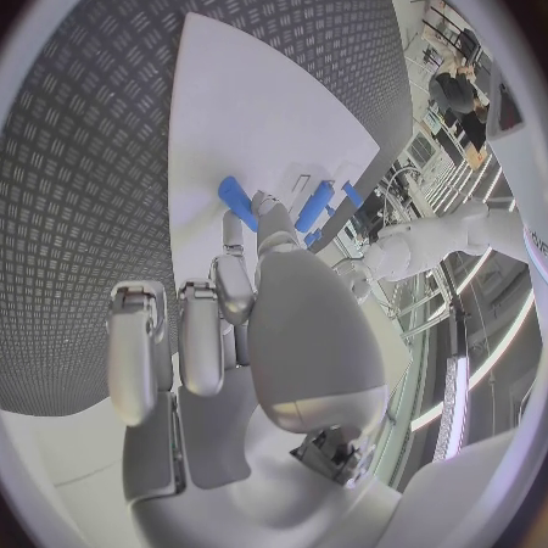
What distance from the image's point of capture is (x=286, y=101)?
0.293ft

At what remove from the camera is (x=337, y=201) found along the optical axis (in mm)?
328

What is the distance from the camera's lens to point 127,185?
6.3cm

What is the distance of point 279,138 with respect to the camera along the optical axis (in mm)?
111

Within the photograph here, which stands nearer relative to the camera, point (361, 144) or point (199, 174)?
point (199, 174)

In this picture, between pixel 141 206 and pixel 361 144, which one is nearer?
pixel 141 206

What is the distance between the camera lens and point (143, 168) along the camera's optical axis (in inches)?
2.53

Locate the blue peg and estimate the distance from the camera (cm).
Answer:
(235,202), 11.5 cm

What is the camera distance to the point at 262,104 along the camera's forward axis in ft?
0.266

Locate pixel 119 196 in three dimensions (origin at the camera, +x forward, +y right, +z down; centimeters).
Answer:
(6.3, -8.6, -3.4)

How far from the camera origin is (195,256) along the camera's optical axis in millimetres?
148

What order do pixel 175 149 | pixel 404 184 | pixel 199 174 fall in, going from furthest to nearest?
pixel 404 184
pixel 199 174
pixel 175 149

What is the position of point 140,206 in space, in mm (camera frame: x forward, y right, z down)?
(78, -82, -33)

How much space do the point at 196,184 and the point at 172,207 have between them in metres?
0.020

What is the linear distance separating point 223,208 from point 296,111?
86mm

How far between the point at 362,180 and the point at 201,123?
0.396 metres

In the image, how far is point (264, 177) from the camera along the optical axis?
0.135 m

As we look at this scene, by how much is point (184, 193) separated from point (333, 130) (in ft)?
0.501
